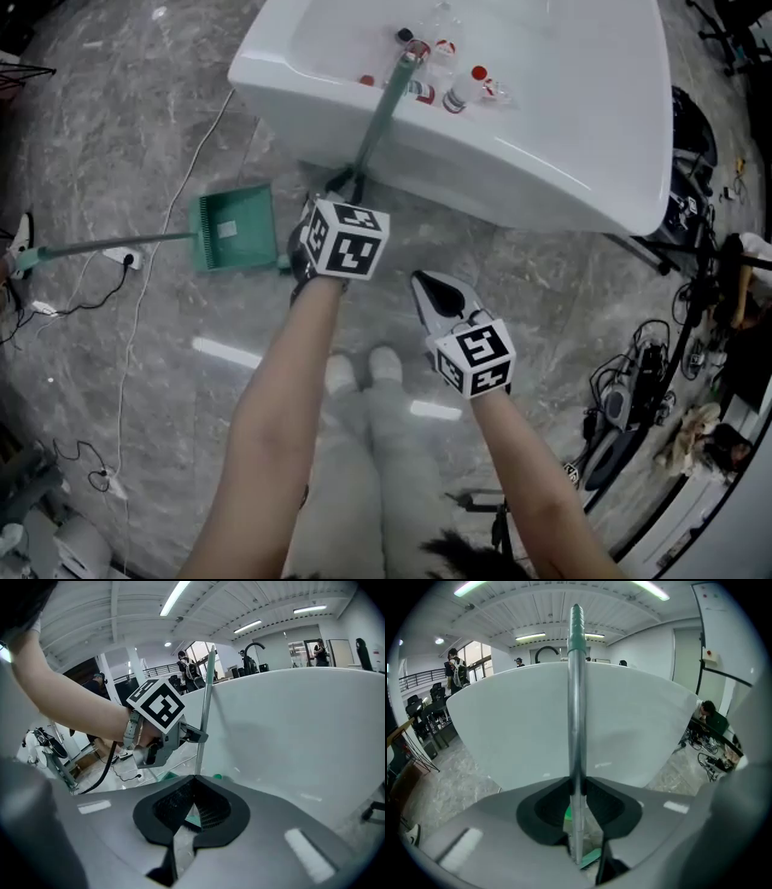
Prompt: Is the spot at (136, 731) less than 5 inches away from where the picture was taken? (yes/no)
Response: No.

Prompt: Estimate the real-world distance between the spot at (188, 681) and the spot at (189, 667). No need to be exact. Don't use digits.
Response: Fifteen inches.

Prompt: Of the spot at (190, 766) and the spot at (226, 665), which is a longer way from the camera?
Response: The spot at (226, 665).

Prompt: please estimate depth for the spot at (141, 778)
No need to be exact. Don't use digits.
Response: Thirty-two inches.

